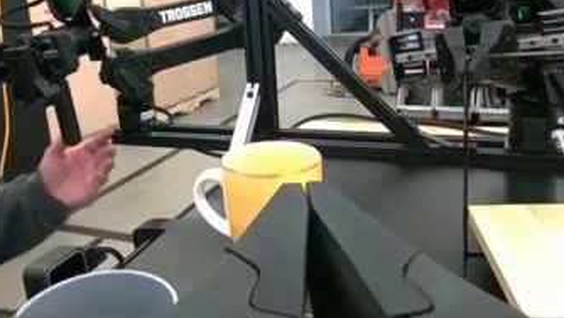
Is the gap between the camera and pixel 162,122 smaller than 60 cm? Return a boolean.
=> False
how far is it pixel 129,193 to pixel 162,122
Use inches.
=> 88.0 in
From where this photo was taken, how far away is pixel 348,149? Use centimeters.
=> 78.2 cm
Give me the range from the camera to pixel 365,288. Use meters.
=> 0.069 m
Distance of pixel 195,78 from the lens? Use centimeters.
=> 407.8 cm
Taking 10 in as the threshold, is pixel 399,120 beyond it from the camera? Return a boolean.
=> True
